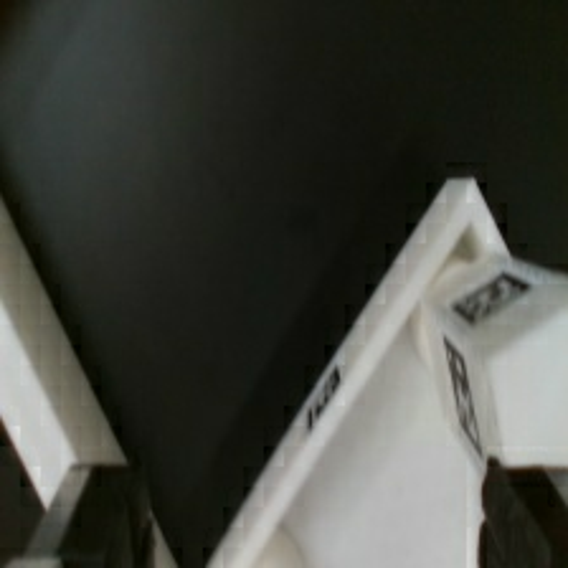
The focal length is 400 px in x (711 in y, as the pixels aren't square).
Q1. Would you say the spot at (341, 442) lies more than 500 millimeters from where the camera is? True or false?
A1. False.

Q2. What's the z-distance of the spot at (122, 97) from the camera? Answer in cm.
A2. 20.0 centimeters.

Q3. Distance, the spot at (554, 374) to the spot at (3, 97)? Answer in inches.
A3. 9.6 inches.

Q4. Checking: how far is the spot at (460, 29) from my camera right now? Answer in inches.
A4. 7.5 inches.

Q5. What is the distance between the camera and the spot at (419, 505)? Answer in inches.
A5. 8.0 inches.

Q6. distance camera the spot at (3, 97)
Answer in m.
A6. 0.203 meters.

